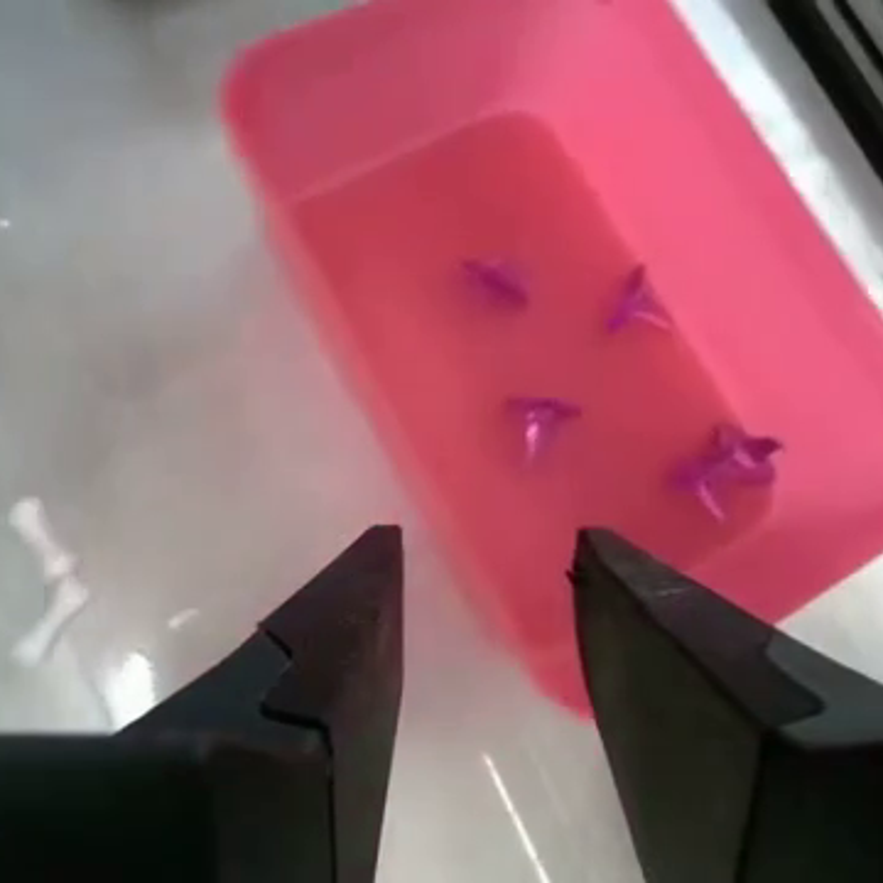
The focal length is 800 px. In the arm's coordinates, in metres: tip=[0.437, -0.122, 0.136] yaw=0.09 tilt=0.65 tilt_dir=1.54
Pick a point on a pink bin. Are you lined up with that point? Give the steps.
Pink bin: at (521, 131)
Spot straight below the gripper: (428, 621)
Gap right in the picture ≈ 0.030 m
Gap up in the picture ≈ 0.164 m
Picture right, in the arm's axes = (cos(yaw), sin(yaw)) = (cos(0.09), sin(0.09)) = (0.996, 0.090)
Picture up, in the arm's axes = (-sin(yaw), cos(yaw)) = (-0.090, 0.996)
Move = gap right × picture right + gap up × picture up = 0.030 × (0.996, 0.090) + 0.164 × (-0.090, 0.996) = (0.015, 0.166) m
New position = tip + move = (0.437, -0.122) + (0.015, 0.166) = (0.452, 0.044) m
Distance to move = √(0.015² + 0.166²) = 0.167 m
Lined up (within 0.02 m)? 0.167 ≥ 0.02, so no
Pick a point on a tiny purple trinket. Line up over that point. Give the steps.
Tiny purple trinket: at (494, 278)
Spot straight below the gripper: (428, 621)
Gap right in the picture ≈ 0.020 m
Gap up in the picture ≈ 0.107 m
Picture right, in the arm's axes = (cos(yaw), sin(yaw)) = (cos(0.09), sin(0.09)) = (0.996, 0.090)
Picture up, in the arm's axes = (-sin(yaw), cos(yaw)) = (-0.090, 0.996)
Move = gap right × picture right + gap up × picture up = 0.020 × (0.996, 0.090) + 0.107 × (-0.090, 0.996) = (0.010, 0.108) m
New position = tip + move = (0.437, -0.122) + (0.010, 0.108) = (0.447, -0.014) m
Distance to move = √(0.010² + 0.108²) = 0.108 m
Lined up before moving (within 0.02 m)? 0.108 ≥ 0.02, so no
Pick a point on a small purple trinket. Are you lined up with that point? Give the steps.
Small purple trinket: at (734, 462)
Spot straight below the gripper: (428, 621)
Gap right in the picture ≈ 0.097 m
Gap up in the picture ≈ 0.050 m
Picture right, in the arm's axes = (cos(yaw), sin(yaw)) = (cos(0.09), sin(0.09)) = (0.996, 0.090)
Picture up, in the arm's axes = (-sin(yaw), cos(yaw)) = (-0.090, 0.996)
Move = gap right × picture right + gap up × picture up = 0.097 × (0.996, 0.090) + 0.050 × (-0.090, 0.996) = (0.092, 0.059) m
New position = tip + move = (0.437, -0.122) + (0.092, 0.059) = (0.529, -0.063) m
Distance to move = √(0.092² + 0.059²) = 0.109 m
Lined up (within 0.02 m)? 0.109 ≥ 0.02, so no
